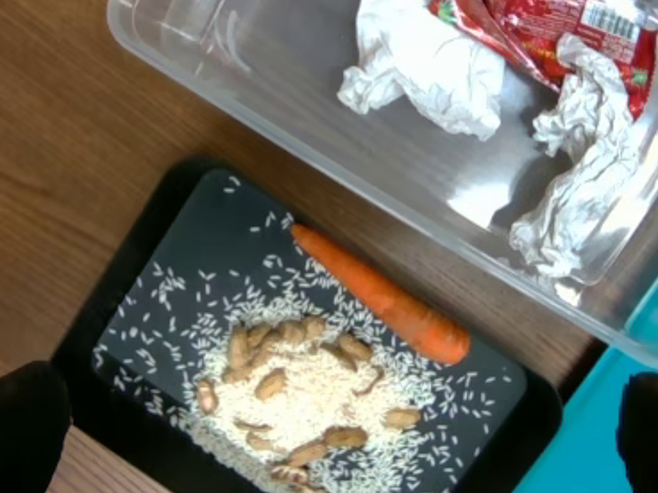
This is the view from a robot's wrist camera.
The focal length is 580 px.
The distance between the lens and the red wrapper is 30.9 centimeters.
To be level with the carrot, the gripper must still advance 20.3 centimeters.
In the left-right direction, the carrot is displaced from the claw by 4.5 centimeters to the right.
The alignment correction needed for the red wrapper in the end effector's frame is 9.1 centimeters to the right and 2.7 centimeters up.
The camera is separated from the black tray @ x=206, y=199 by 37.3 centimeters.
